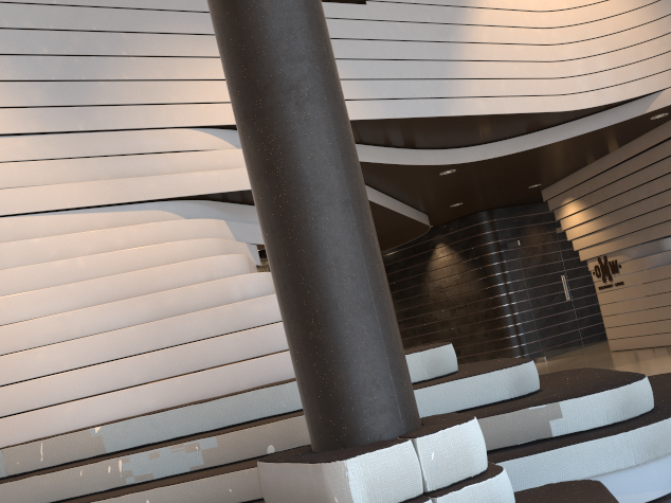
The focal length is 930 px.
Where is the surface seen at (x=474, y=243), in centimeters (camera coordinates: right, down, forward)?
(236, -13, 1606)

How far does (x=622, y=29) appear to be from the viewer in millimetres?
10292

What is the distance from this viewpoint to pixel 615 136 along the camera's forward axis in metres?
11.4

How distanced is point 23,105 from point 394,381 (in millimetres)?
4220

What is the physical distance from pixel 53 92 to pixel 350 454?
453cm

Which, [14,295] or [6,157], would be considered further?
[6,157]

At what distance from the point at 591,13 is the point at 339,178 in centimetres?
811

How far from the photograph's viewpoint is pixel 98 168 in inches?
256

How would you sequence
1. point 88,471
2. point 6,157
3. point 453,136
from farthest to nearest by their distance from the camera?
point 453,136 → point 6,157 → point 88,471

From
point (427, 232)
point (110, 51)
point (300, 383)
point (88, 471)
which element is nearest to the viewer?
point (300, 383)

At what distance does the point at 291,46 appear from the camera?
3.06 meters

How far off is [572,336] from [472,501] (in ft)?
42.2

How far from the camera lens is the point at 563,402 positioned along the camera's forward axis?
14.3ft

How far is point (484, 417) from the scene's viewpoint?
14.4ft

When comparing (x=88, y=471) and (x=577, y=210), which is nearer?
(x=88, y=471)

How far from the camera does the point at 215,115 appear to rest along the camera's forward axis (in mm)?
7225

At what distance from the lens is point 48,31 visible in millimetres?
6510

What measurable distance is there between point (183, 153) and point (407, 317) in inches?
431

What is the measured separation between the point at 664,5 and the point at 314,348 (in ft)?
27.7

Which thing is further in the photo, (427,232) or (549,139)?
(427,232)

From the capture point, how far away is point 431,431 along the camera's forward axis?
2.85 m

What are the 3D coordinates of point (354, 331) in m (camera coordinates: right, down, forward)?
(0.06, 0.26, 2.96)

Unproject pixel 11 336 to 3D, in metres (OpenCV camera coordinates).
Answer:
(-1.94, 0.51, 5.51)
